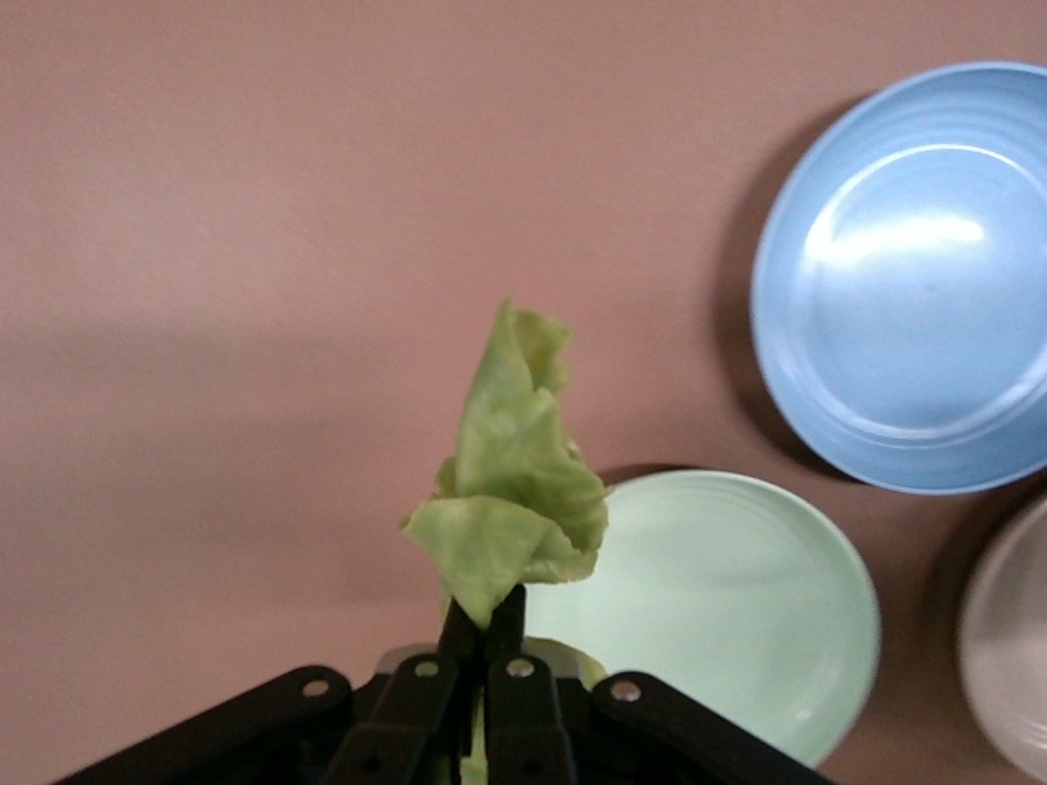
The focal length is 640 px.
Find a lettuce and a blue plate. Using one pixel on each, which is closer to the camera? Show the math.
Lettuce: at (514, 514), depth ≈ 13.7 cm
Blue plate: at (900, 278), depth ≈ 30.9 cm
Depths: 13.7 < 30.9
Closer: lettuce
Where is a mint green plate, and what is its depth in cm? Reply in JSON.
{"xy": [725, 589], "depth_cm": 33.7}
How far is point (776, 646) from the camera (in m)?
0.342
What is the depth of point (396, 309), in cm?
31.4
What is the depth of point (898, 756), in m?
0.367
